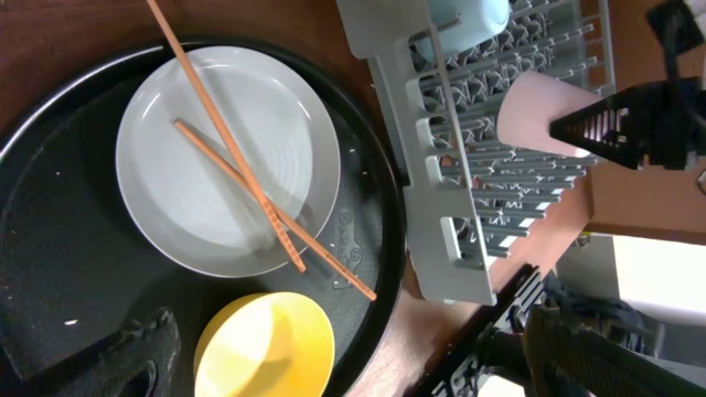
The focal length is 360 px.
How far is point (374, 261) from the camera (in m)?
0.41
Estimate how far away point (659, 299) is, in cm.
188.9
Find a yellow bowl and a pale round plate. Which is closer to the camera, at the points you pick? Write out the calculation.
Yellow bowl: pixel (263, 357), depth ~ 32.8 cm
Pale round plate: pixel (200, 218), depth ~ 28.9 cm
Depths: 28.9 < 32.8
Closer to the camera: pale round plate
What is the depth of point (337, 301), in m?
0.38
